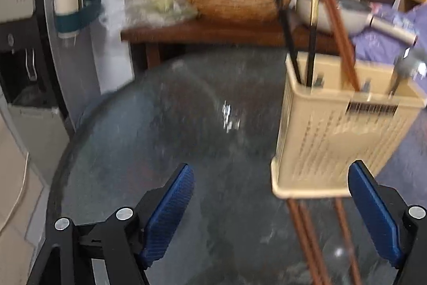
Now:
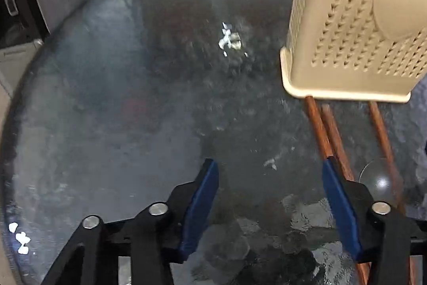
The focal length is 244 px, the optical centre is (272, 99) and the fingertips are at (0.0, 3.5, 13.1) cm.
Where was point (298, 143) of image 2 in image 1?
[284, 227]
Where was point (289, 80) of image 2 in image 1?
[276, 183]
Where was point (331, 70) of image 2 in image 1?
[305, 179]
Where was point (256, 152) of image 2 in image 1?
[253, 228]
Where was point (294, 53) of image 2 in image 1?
[280, 167]
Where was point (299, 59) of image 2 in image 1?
[282, 174]
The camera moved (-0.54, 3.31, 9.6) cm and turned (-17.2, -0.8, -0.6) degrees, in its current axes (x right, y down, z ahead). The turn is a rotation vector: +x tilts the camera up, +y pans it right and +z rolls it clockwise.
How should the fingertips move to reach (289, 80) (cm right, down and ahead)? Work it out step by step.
Same point in image 1: (276, 183)
Lens distortion: too large to triangulate
Depth ≈ 21.0 cm
Right of the camera = (x − centre x) × depth / focal length = (289 − 272) × 21.0 / 244 = 1.5 cm
Down from the camera = (y − centre y) × depth / focal length = (80 − 99) × 21.0 / 244 = -1.6 cm
From the fingertips = (right, down, depth) − fingertips = (1.5, -1.6, 21.0) − (0.0, 3.5, 13.1) = (1.5, -5.1, 7.9) cm
If I closed now, would that point be between the fingertips? no
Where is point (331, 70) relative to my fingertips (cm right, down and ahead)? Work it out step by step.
Same point in image 1: (305, 179)
Lens distortion: too large to triangulate
Depth ≈ 18.6 cm
Right of the camera ≈ 4.7 cm
Down from the camera ≈ -2.3 cm
From the fingertips = (right, down, depth) − fingertips = (4.7, -2.3, 18.6) − (0.0, 3.5, 13.1) = (4.7, -5.8, 5.5) cm
If I closed now, would that point be between the fingertips? no
